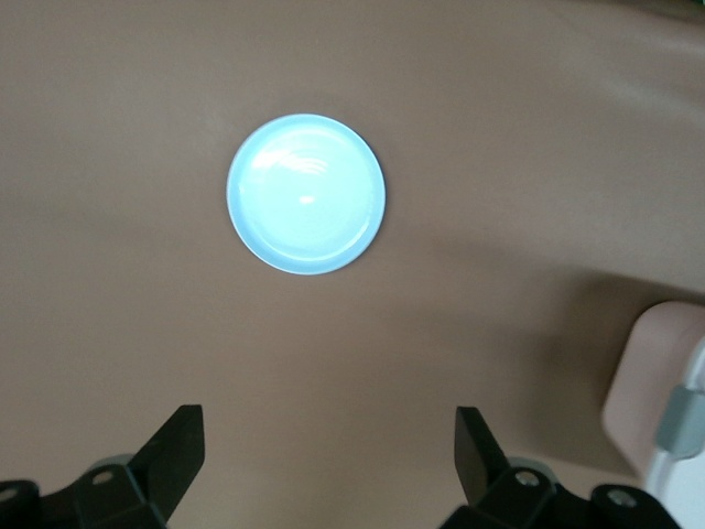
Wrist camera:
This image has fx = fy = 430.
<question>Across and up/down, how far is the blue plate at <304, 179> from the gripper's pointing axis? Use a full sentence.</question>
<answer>To center the blue plate at <304, 179> on the tool axis, the gripper moves 5.1 centimeters to the left and 13.8 centimeters up.</answer>
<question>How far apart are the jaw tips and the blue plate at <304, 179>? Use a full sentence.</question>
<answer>Measured at the fingertips, my distance to the blue plate at <304, 179> is 38.5 centimeters.</answer>
